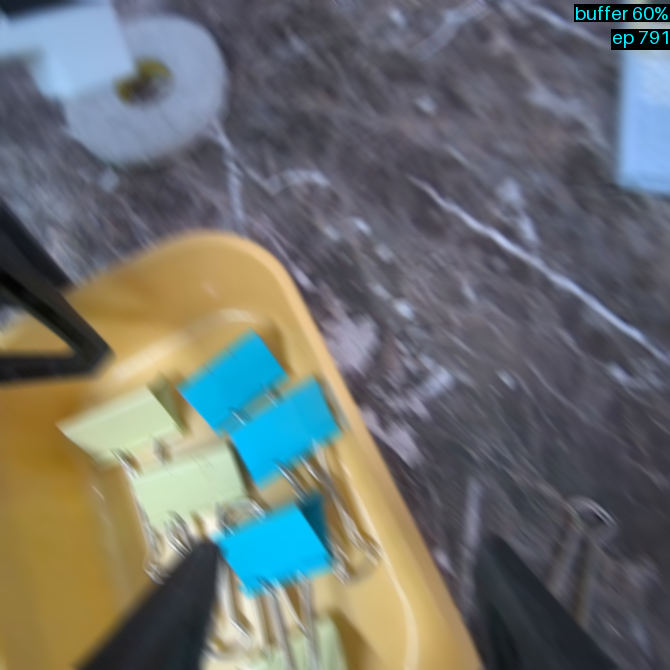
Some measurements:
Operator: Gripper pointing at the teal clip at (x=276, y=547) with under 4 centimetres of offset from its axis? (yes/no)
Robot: no
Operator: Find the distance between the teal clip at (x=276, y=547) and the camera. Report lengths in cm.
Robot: 17.8 centimetres
